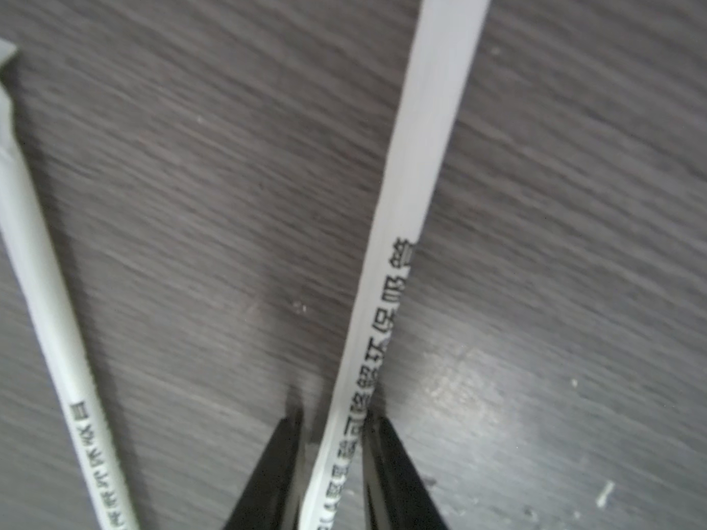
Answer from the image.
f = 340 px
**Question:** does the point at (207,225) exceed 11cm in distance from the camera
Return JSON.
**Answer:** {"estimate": false}

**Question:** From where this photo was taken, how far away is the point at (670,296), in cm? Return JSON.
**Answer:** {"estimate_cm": 8.4}

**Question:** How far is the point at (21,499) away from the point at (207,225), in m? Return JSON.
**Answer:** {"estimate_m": 0.120}

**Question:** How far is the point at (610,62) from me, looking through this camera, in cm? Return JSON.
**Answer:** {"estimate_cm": 6.7}

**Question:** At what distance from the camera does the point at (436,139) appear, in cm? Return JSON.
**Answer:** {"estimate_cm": 6.9}

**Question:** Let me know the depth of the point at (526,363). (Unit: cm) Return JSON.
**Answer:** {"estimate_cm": 9.1}

